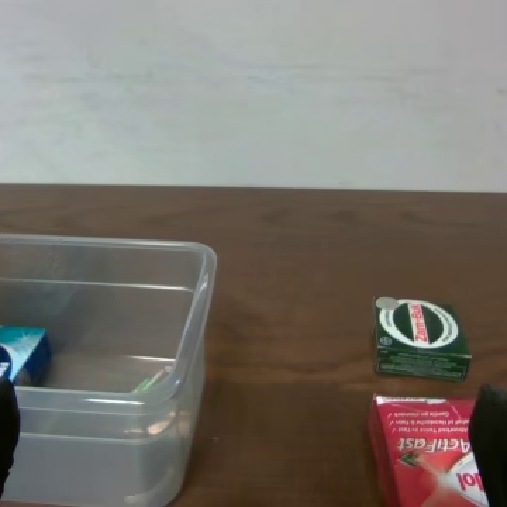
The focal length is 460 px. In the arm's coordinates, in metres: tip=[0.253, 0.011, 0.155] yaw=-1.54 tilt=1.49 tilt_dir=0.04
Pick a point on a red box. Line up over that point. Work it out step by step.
Red box: pixel (431, 451)
Spot straight below the gripper: below the image
Gap right in the image ~ 0.090 m
Gap up in the image ~ 0.089 m
Image right, in the arm's axes = (cos(yaw), sin(yaw)) = (cos(-1.54), sin(-1.54)) = (0.031, -1.000)
Image up, in the arm's axes = (-sin(yaw), cos(yaw)) = (1.000, 0.031)
Move = gap right * image right + gap up * image up = 0.090 * (0.031, -1.000) + 0.089 * (1.000, 0.031) = (0.092, -0.087) m
Target = tip + move = (0.253, 0.011) + (0.092, -0.087) = (0.345, -0.076) m
Distance to move = sqrt(0.092**2 + (-0.087)**2) = 0.127 m
Lined up to begin with (within 0.02 m)? 0.127 >= 0.02, so no
